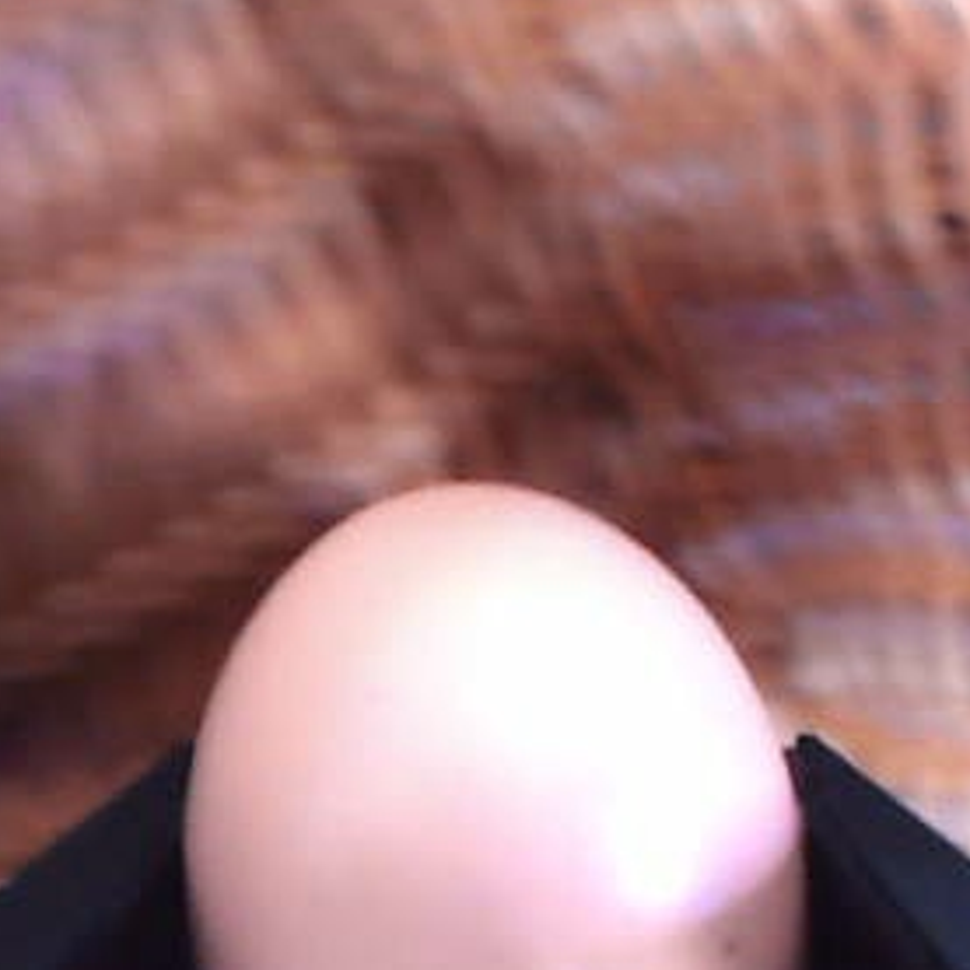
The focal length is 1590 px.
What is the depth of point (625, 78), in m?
0.125
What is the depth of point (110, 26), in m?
0.125
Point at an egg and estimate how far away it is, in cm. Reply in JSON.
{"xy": [495, 831], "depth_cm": 8.6}
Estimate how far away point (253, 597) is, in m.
0.134
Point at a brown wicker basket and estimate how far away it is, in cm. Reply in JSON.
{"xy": [239, 50], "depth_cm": 12.8}
